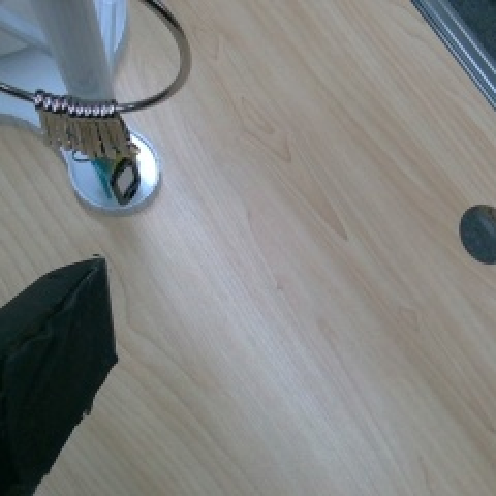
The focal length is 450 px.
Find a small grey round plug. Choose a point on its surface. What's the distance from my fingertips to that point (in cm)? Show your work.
Where the fingertips would meet: at (307, 273), depth ~ 11.2 cm
Small grey round plug: at (486, 234), depth ~ 36.2 cm
Ahead = object depth - fingertip depth = 36.2 - 11.2 = 25.0 cm
Right of the fingertips ~ 16.5 cm
Down from the fingertips ~ -1.7 cm
Total distance = sqrt(ahead**2 + right**2 + down**2) = sqrt(25.0**2 + 16.5**2 + (-1.7)**2) = 30.0 cm
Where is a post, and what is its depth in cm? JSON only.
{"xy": [77, 48], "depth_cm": 16.7}
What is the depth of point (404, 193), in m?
0.35
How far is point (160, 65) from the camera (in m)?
0.33
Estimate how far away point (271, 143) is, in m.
0.34
